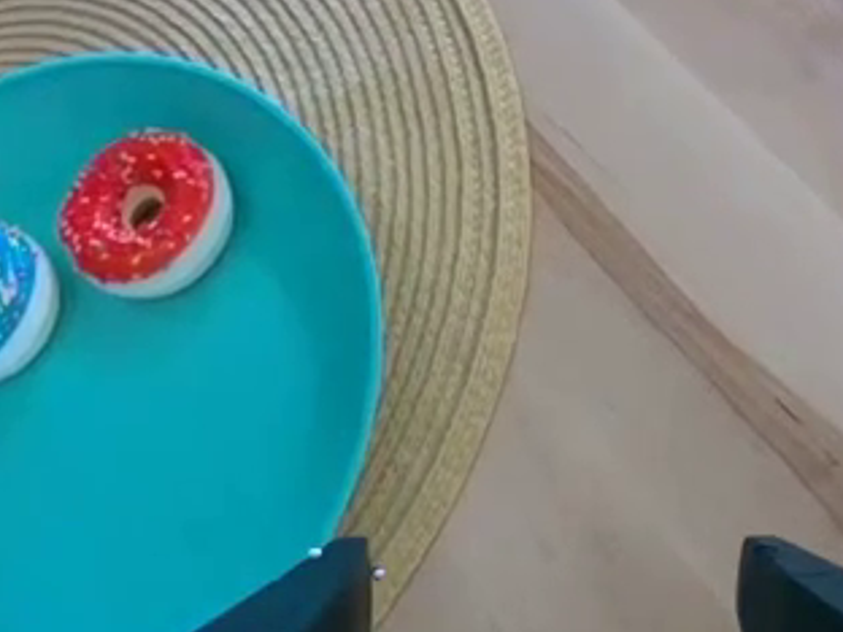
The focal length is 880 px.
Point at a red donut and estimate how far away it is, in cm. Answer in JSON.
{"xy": [144, 225], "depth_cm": 24.5}
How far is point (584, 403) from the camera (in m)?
0.228
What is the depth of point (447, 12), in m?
0.266
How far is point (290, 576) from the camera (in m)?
0.093
